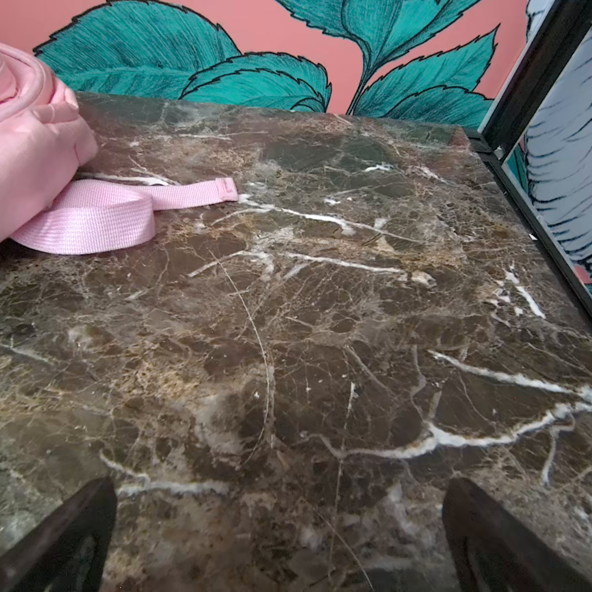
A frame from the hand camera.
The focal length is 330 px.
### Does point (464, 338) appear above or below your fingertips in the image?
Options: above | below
above

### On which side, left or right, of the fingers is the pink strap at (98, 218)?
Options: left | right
left

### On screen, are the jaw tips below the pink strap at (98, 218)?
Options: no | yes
yes

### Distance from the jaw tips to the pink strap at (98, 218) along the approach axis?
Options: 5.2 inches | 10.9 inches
5.2 inches

